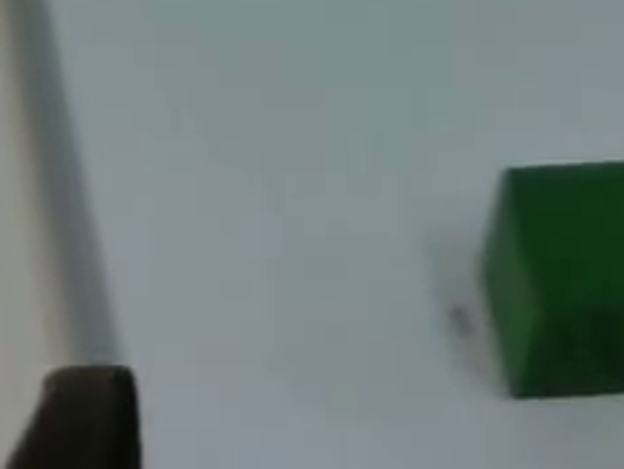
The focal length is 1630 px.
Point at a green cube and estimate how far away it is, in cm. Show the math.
Position in the image: (590, 278)
Edge pixels: (586, 162), (601, 396)
Size in pixels = √((601 - 586)² + (396 - 162)²) = 234 px
True size ≈ 6.9 cm
Depth = focal length × true size / size in pixels = 1630 × 6.9 / 234 = 48.1 cm
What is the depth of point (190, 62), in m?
0.591
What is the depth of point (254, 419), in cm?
48.3
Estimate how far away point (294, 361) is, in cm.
49.8
